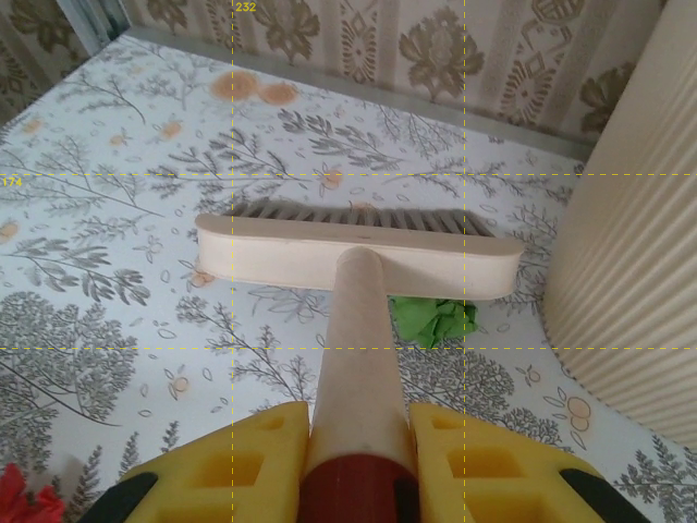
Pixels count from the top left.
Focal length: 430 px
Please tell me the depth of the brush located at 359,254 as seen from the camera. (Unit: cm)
about 17.8 cm
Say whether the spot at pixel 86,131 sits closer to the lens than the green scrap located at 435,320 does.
no
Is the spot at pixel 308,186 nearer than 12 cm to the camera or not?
no
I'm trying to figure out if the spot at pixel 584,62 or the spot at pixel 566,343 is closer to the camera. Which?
the spot at pixel 566,343
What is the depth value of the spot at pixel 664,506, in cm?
about 18.8 cm
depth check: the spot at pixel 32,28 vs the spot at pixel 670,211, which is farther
the spot at pixel 32,28
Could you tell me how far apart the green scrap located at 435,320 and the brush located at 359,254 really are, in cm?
about 6.5 cm
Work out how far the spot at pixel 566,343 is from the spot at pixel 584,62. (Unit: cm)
about 20.1 cm
